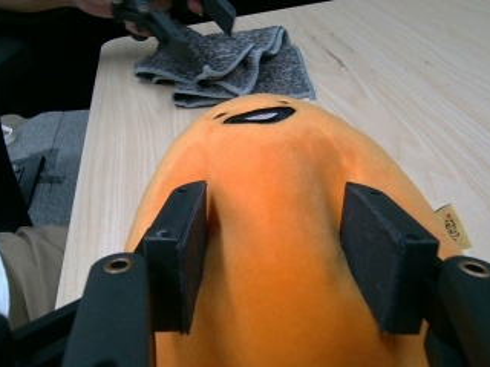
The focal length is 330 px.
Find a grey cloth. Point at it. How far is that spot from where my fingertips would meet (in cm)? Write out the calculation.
Where the fingertips would meet: pixel (268, 203), depth ~ 11.2 cm
Grey cloth: pixel (245, 63), depth ~ 31.7 cm
Ahead = object depth - fingertip depth = 31.7 - 11.2 = 20.5 cm
Right of the fingertips ~ -0.5 cm
Down from the fingertips ~ -12.1 cm
Straight-line distance = sqrt(ahead**2 + right**2 + down**2) = sqrt(20.5**2 + (-0.5)**2 + (-12.1)**2) = 23.8 cm
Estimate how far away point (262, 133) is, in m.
0.121
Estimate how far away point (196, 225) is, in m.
0.085
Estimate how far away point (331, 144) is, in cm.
12.4
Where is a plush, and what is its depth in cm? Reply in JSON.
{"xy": [276, 155], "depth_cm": 11.0}
